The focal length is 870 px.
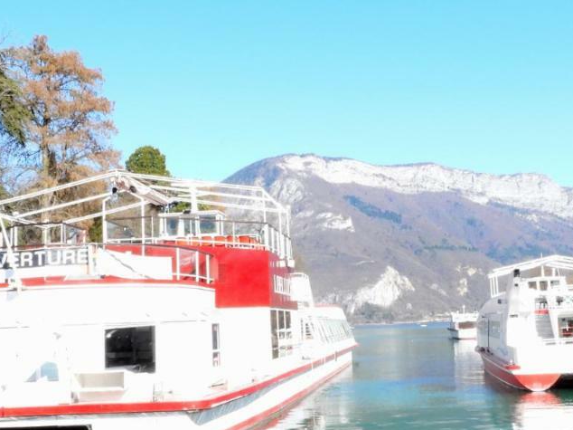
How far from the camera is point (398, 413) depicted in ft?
108

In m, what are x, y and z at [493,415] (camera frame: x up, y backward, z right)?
(-6.97, -29.97, 7.20)

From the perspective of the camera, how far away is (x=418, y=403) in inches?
1440

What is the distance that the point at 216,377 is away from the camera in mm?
22268

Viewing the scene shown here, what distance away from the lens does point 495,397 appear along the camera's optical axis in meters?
36.3

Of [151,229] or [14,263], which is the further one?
[151,229]

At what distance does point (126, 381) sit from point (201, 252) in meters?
6.88

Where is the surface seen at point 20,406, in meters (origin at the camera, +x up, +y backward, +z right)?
(-4.11, -18.98, -5.72)

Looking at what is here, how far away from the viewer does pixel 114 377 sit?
19.2 metres

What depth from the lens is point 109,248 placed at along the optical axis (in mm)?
24153

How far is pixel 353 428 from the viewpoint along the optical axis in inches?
1120

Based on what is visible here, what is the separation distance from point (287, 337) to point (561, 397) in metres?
11.5

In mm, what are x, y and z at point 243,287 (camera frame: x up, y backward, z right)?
(-2404, -29015, -1413)

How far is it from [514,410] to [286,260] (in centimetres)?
1203

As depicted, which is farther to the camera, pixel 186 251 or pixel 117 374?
pixel 186 251

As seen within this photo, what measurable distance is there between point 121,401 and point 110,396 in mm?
270

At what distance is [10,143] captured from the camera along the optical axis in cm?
4238

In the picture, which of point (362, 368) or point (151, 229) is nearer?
point (151, 229)

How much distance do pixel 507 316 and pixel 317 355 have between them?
12.1 m

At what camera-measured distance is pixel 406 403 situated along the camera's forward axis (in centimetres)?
3665

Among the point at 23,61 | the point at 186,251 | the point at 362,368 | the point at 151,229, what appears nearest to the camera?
the point at 186,251

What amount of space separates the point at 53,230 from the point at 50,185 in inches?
349

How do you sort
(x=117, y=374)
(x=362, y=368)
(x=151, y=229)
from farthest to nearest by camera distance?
(x=362, y=368)
(x=151, y=229)
(x=117, y=374)
